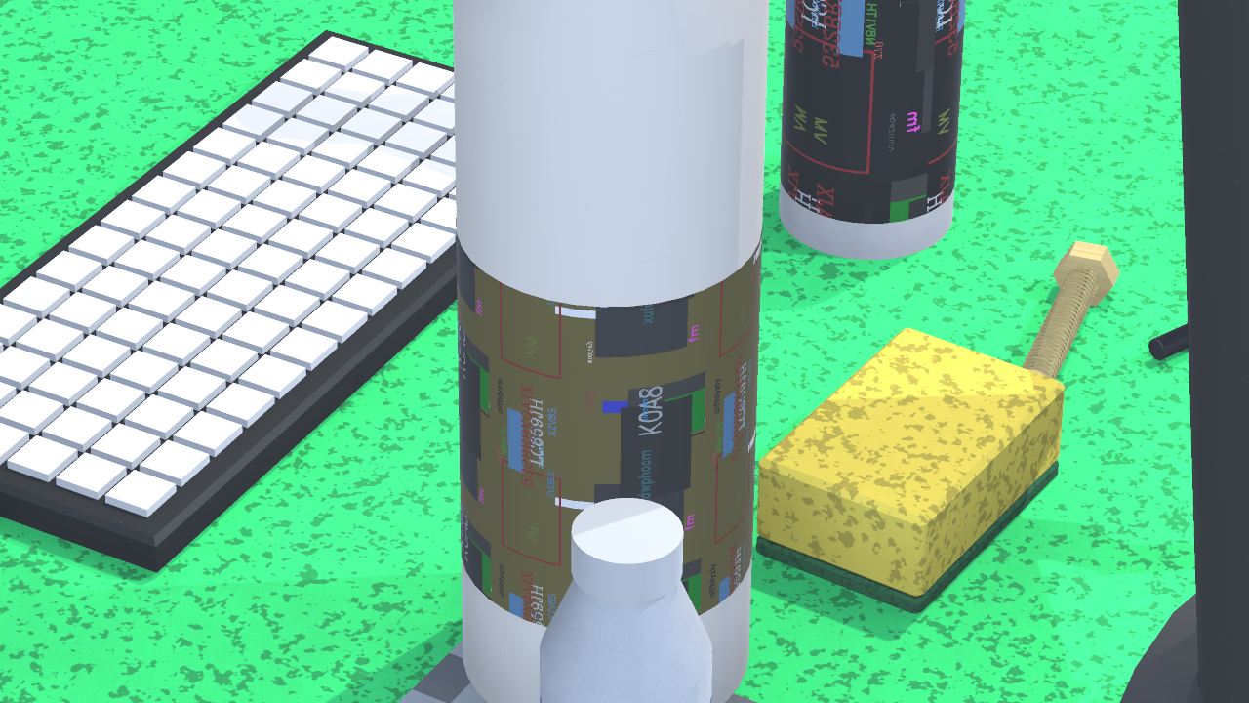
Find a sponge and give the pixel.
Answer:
(909, 470)

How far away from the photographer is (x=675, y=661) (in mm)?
1165

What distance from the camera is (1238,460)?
1009 mm

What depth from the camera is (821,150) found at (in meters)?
1.502

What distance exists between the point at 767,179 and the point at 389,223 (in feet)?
0.481

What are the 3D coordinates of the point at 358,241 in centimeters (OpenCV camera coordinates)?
(-9.2, -3.8, 149.5)

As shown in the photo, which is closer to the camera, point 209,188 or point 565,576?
point 565,576

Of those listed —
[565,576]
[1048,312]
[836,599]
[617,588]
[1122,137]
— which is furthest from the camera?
[1122,137]

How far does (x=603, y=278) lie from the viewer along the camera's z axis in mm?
1204

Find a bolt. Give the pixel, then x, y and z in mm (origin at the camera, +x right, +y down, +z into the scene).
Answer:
[1071, 304], at (152, -16, 1471)

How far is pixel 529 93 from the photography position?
1.178 m

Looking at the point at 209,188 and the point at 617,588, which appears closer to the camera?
the point at 617,588

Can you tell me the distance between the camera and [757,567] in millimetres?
1369

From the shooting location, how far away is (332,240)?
149.5cm

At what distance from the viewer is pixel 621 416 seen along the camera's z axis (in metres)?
1.230

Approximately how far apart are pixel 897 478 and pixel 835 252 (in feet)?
0.622

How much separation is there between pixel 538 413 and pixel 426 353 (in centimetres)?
23.7

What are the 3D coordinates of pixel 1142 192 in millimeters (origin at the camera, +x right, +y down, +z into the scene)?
(186, -57, 1558)

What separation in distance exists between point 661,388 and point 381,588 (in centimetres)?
16.9
